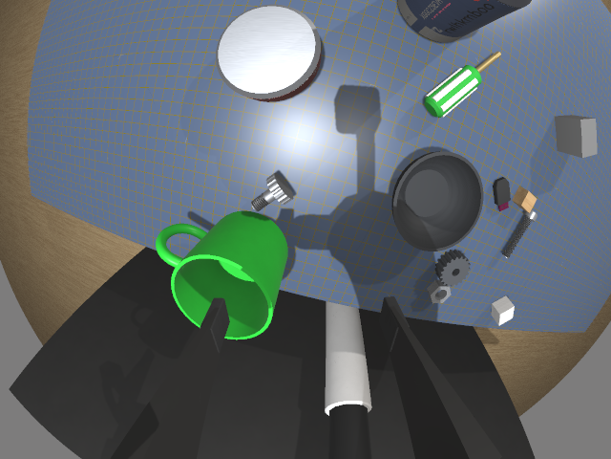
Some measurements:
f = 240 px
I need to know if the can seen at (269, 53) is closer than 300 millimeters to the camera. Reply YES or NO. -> YES
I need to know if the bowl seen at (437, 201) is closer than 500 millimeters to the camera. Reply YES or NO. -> YES
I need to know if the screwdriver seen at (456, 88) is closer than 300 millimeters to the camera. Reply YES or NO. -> YES
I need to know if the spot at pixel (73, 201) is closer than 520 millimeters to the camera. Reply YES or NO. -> YES
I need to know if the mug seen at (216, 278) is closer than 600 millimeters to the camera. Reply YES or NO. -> YES
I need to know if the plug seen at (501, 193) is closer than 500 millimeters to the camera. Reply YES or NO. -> YES
